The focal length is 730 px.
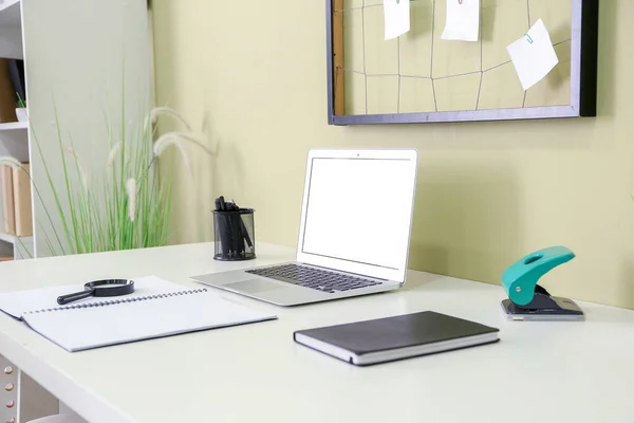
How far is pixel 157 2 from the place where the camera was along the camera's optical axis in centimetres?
226

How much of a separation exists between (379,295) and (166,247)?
743 millimetres

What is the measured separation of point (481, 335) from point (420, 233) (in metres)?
0.55

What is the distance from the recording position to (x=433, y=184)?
1.36 metres

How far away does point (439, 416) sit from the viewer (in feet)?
2.12

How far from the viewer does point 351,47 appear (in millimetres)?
1523

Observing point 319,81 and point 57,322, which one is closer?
point 57,322

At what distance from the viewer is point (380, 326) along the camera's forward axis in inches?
35.3

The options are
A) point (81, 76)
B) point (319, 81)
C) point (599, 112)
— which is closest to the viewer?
point (599, 112)

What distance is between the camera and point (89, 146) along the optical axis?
7.07ft

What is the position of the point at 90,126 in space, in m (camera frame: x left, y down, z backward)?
(0.66, -0.25, -2.15)

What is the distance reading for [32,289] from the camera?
1.24 m

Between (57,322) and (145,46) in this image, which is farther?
(145,46)

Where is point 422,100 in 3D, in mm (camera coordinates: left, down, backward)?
(-195, -204, -1360)

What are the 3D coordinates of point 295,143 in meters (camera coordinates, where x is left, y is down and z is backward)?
(0.05, -0.16, -1.72)

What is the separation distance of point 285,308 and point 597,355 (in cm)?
45

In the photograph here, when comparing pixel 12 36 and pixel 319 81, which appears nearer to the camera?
pixel 319 81

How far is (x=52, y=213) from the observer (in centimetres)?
209

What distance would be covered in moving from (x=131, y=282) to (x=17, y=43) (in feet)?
5.32

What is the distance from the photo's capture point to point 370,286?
1.17m

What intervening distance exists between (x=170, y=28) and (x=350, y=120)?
945 mm

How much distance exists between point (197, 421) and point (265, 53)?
1.29m

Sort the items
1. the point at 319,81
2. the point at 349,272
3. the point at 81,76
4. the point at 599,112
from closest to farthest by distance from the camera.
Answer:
the point at 599,112, the point at 349,272, the point at 319,81, the point at 81,76
